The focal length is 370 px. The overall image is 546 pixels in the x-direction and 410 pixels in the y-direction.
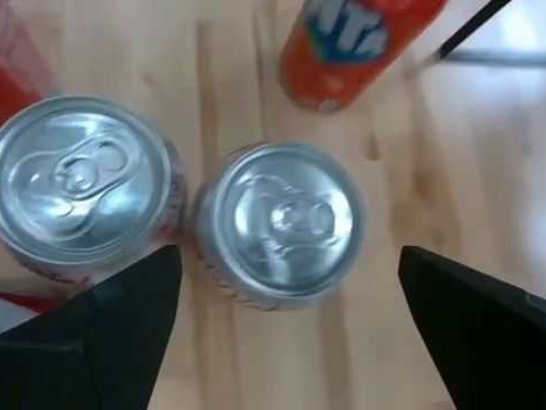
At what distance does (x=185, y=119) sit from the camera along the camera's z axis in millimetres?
250

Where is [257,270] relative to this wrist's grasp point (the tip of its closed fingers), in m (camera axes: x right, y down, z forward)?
(-0.013, 0.004, 0.012)

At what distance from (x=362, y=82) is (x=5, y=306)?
0.701 ft

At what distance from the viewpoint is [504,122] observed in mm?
315

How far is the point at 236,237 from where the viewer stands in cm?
12.1

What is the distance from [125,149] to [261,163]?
0.04 meters

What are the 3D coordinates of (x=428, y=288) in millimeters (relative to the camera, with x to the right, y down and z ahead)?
(39, 21, 93)

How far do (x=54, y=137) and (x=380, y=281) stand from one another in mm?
219

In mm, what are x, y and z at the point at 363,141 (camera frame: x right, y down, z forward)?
(68, -48, 279)

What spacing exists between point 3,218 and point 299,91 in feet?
0.65

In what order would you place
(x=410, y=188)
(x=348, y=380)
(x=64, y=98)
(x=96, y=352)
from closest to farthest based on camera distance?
(x=96, y=352) < (x=64, y=98) < (x=348, y=380) < (x=410, y=188)

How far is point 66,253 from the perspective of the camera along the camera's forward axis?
0.11 metres

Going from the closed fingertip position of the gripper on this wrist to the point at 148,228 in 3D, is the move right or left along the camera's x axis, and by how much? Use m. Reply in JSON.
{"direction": "left", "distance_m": 0.048}

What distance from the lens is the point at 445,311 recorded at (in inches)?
3.37

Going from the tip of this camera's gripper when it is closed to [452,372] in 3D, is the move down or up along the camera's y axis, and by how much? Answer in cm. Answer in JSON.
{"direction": "down", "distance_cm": 2.1}

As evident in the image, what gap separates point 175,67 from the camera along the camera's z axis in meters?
0.26

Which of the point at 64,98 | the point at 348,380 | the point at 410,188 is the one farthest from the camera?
the point at 410,188

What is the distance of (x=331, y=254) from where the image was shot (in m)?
0.13

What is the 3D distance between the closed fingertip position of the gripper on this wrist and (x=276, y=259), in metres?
0.01

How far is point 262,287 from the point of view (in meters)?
0.12

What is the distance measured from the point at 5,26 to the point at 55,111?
73mm

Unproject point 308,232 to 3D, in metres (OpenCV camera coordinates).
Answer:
(0.012, 0.009, 0.127)

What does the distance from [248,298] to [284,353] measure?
0.13 m

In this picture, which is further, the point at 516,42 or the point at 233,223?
the point at 516,42

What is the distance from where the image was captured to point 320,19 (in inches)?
7.75

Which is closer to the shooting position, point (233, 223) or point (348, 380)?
point (233, 223)

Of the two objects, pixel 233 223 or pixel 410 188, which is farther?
pixel 410 188
